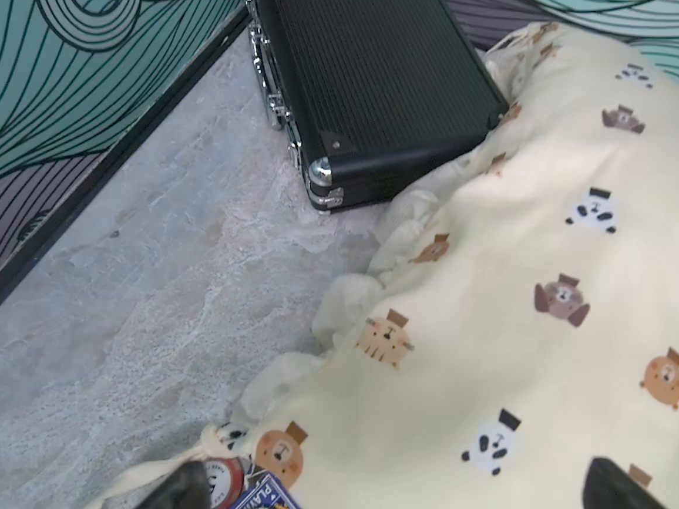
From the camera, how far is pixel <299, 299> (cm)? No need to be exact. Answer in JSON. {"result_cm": 33}
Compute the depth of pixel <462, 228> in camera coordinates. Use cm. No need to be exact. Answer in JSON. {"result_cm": 24}
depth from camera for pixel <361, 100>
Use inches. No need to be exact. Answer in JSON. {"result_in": 14}
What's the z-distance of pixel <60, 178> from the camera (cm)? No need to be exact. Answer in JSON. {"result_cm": 41}
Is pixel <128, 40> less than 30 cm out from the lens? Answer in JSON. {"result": false}
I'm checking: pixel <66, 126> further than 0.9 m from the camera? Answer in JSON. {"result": false}
